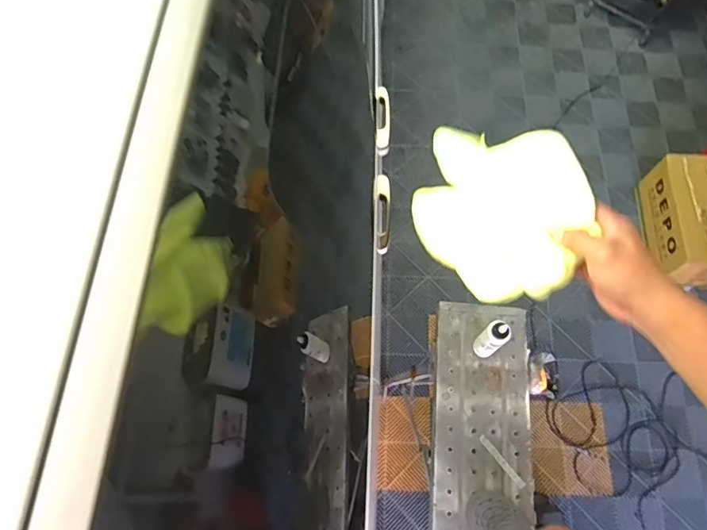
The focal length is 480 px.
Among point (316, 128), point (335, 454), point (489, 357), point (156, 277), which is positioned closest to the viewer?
point (156, 277)

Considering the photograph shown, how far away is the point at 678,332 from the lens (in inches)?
15.42

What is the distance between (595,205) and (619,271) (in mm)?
68

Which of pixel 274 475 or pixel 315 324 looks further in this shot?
pixel 315 324

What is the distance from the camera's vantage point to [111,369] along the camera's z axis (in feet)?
1.201

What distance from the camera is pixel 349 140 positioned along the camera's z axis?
1.512 metres

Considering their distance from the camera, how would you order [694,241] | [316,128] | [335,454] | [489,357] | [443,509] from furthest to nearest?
[694,241] → [316,128] → [489,357] → [443,509] → [335,454]

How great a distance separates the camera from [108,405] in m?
0.358

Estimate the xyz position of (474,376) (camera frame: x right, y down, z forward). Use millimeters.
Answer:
(316, 292, 1216)

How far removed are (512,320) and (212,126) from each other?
1.267 m

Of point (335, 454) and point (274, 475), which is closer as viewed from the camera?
point (274, 475)

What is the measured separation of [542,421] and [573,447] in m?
0.162

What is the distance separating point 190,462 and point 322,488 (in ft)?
0.911

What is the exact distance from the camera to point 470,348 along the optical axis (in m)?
1.249

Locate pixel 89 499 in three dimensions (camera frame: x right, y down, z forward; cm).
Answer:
(-18.2, 16.3, 33.2)

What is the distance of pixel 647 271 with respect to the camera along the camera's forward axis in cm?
40.6

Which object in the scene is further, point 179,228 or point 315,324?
point 315,324

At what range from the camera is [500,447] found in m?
1.149

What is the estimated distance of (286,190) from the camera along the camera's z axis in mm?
1399

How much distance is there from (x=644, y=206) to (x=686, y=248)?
0.920 ft

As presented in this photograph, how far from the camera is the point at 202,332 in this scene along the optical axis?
86.9cm

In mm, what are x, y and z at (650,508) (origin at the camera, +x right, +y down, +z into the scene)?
(1185, 975, 1799)

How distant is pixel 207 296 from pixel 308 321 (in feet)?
1.391
